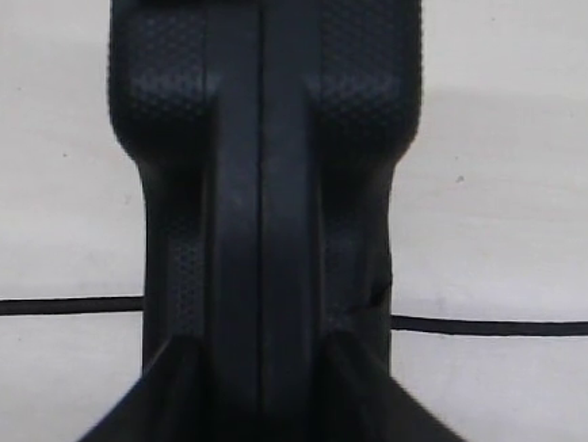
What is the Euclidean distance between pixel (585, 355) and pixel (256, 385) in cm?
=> 26.8 cm.
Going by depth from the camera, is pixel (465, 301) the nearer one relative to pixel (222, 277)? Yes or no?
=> No.
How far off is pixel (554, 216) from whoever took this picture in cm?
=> 33.7 cm.
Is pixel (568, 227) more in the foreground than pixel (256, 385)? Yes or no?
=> No.
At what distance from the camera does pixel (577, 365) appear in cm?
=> 32.6 cm.
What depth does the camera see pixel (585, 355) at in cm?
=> 32.6 cm.
